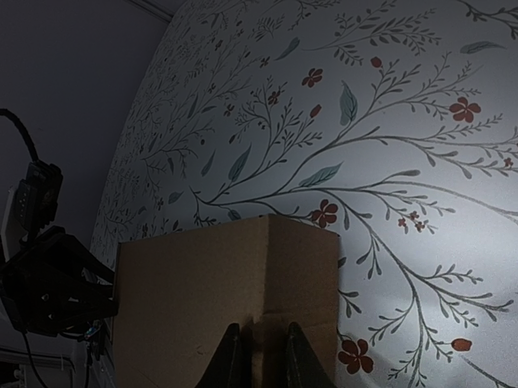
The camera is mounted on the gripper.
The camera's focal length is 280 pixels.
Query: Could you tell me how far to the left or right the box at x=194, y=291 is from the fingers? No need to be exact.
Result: Estimate: 0.03 m left.
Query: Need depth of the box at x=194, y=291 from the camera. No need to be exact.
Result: 0.12 m from the camera.
